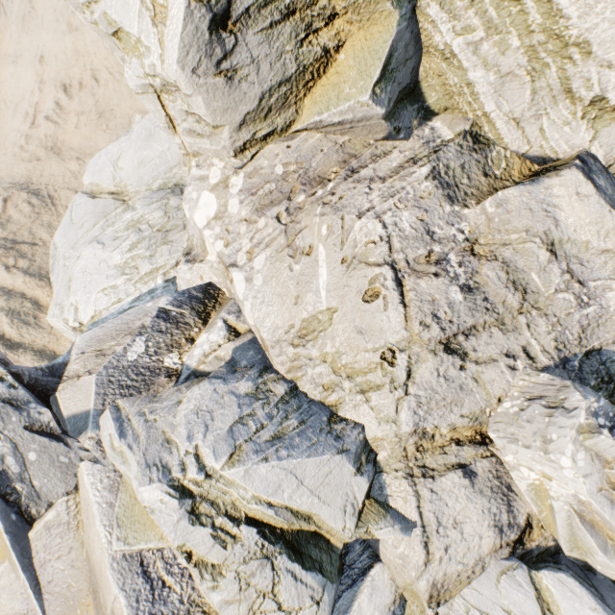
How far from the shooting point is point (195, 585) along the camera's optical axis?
7227mm

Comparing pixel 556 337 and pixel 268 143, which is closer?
pixel 556 337

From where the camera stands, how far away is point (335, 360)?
7.46 metres

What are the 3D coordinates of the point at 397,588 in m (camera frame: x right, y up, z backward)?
(2.04, -6.37, -6.97)

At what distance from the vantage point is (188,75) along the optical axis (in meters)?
6.76

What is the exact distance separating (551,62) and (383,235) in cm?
490

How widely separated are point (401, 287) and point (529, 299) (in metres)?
3.19

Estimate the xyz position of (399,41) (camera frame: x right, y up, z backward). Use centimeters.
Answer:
(205, 593, -686)

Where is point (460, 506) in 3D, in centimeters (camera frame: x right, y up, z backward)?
(338, -440, -679)

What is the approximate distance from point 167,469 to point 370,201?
24.8 feet

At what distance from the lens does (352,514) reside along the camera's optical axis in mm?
6566

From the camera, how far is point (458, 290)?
7.33m

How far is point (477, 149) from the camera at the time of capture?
7.79 m

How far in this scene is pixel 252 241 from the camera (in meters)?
8.42

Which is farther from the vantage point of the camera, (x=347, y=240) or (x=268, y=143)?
(x=268, y=143)

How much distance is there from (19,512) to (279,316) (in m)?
7.95

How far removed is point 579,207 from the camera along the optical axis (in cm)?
709

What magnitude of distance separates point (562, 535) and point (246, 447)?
22.7 feet

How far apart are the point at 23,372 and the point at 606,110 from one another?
15.3 m

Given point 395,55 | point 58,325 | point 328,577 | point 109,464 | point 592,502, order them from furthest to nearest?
point 58,325, point 109,464, point 395,55, point 328,577, point 592,502

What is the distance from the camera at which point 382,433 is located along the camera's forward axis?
700 centimetres

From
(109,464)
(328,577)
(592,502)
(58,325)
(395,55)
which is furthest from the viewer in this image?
(58,325)

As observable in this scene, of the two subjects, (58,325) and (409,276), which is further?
(58,325)
